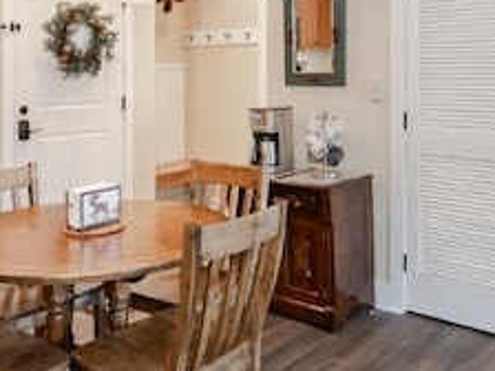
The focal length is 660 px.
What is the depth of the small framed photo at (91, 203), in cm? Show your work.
Opposite edges: (66, 206), (121, 206)
Physical size ≈ 19.3 cm
Size in pixels = 121 - 66 = 55 px
Distance from the camera = focal length · physical size / size in pixels = 660 · 19.3 / 55 = 231.6 cm
